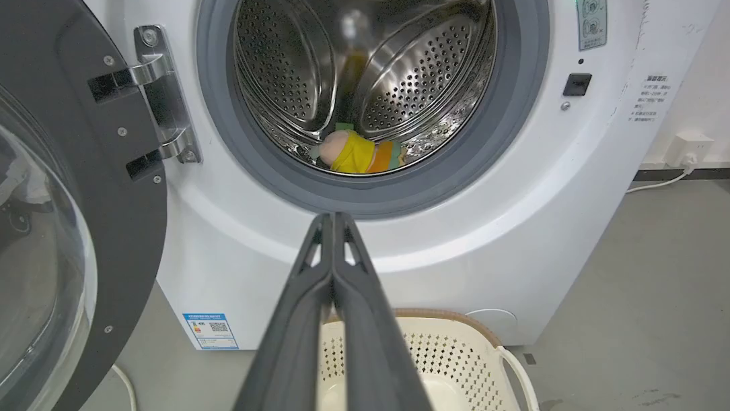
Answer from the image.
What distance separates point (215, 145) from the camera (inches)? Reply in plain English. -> Close to 14.1 inches.
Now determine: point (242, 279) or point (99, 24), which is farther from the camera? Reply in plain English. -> That would be point (242, 279).
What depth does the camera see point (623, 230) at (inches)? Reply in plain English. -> The camera is 35.2 inches from point (623, 230).
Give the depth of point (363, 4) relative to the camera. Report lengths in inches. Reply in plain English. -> The camera is 24.3 inches from point (363, 4).
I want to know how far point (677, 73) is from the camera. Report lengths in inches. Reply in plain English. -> It's 12.5 inches away.
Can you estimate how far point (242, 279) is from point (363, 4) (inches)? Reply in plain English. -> Somewhere around 21.3 inches.
